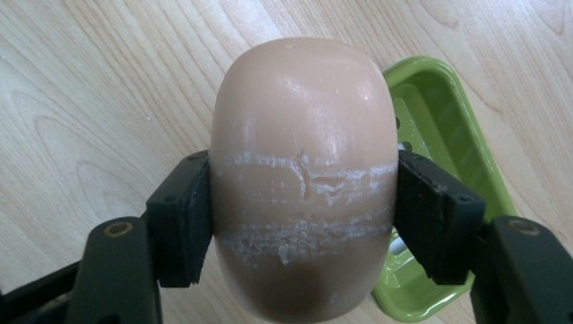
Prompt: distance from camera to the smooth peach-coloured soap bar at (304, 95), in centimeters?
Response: 7.2 centimeters

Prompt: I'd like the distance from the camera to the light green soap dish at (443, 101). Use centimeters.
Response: 15.4 centimeters

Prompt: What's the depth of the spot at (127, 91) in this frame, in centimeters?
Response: 15.5 centimeters

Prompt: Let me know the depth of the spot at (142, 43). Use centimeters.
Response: 15.3 centimeters

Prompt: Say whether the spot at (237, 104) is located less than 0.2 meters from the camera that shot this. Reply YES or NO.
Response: YES

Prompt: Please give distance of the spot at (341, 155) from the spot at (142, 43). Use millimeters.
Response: 134 millimeters

